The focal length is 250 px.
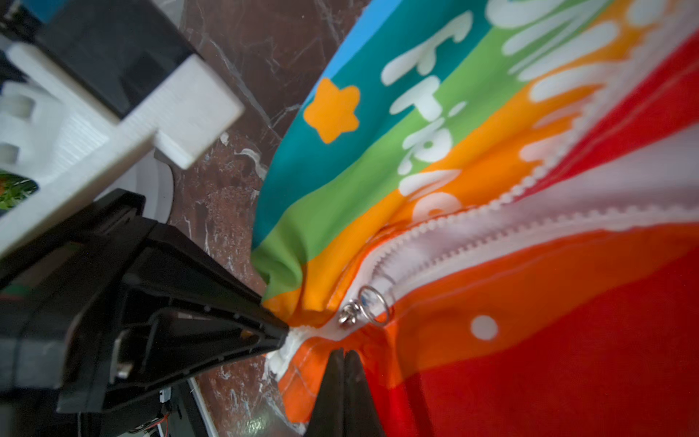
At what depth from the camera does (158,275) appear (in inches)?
3.78

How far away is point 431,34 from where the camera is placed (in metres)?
0.08

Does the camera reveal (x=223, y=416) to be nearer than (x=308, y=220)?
No

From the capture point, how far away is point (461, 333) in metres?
0.09

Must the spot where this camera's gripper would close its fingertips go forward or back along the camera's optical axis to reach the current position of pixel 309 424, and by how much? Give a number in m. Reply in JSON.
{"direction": "back", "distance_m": 0.038}

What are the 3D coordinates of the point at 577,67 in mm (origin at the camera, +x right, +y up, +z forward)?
(71, 43, 74)

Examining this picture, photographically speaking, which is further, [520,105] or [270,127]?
[270,127]

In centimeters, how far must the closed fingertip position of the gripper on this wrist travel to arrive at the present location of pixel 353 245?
4.6

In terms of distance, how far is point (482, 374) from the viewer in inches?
3.18

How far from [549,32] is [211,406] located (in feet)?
1.11

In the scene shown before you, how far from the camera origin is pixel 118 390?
10.3 cm

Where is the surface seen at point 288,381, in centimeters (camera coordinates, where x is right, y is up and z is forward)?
(-2.8, -8.1, 13.2)

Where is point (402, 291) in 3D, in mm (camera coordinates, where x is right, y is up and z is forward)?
(29, -31, 115)

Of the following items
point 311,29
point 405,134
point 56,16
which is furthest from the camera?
point 311,29

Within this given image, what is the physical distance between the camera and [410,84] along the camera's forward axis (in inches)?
3.60

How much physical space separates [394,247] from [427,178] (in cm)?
3.7

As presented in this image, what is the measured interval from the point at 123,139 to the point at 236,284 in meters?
0.07

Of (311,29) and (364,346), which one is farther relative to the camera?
(311,29)

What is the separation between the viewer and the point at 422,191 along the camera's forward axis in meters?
0.10

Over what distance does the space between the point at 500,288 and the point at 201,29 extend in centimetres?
40.9

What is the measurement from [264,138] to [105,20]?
5.73 inches

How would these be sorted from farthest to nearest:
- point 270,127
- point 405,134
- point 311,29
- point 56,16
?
point 270,127, point 311,29, point 405,134, point 56,16

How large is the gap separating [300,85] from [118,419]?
344 millimetres

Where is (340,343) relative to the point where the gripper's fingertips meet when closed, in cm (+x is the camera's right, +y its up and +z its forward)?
(0.1, -0.9, 3.2)

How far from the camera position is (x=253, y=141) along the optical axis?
222 millimetres

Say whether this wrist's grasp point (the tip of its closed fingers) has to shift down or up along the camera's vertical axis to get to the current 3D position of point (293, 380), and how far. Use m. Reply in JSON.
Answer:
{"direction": "down", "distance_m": 0.028}

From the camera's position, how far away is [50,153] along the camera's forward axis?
0.07 metres
